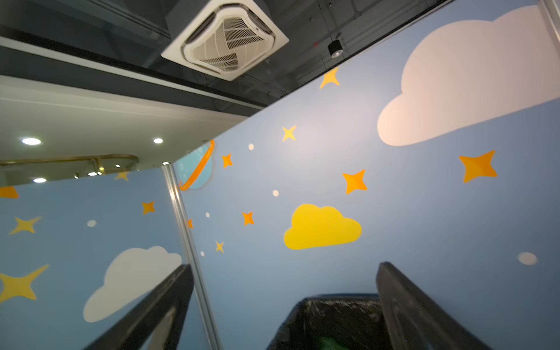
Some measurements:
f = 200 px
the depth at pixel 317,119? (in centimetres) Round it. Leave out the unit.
58
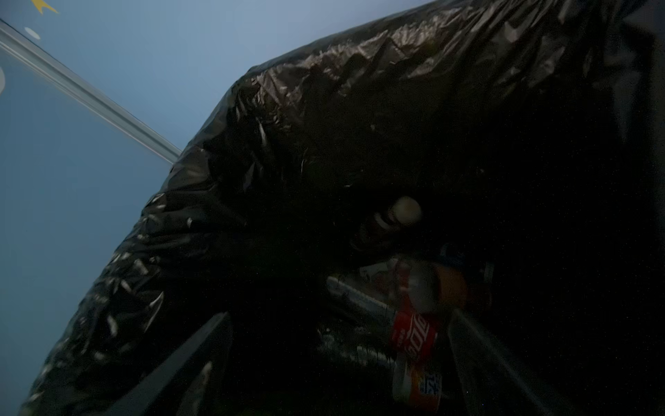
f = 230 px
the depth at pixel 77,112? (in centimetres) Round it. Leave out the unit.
50
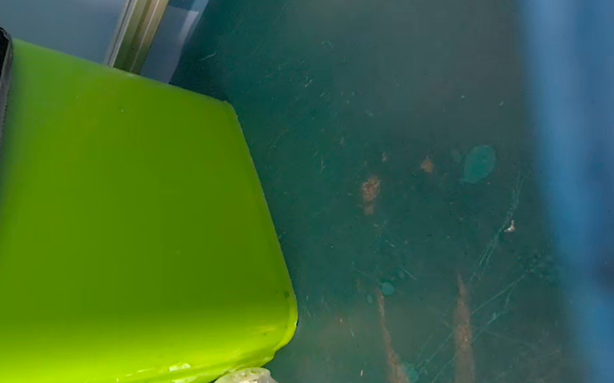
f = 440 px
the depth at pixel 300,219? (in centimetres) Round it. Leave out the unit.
34
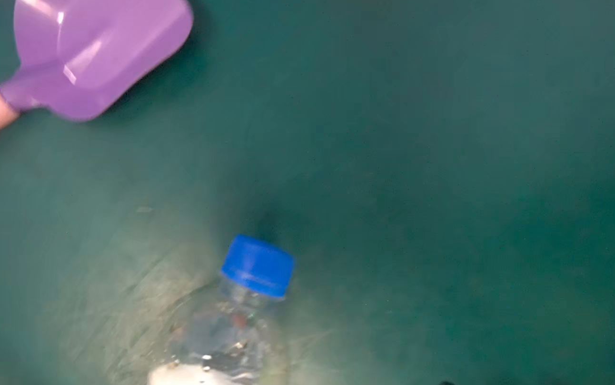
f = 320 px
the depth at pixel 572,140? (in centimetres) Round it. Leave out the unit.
20
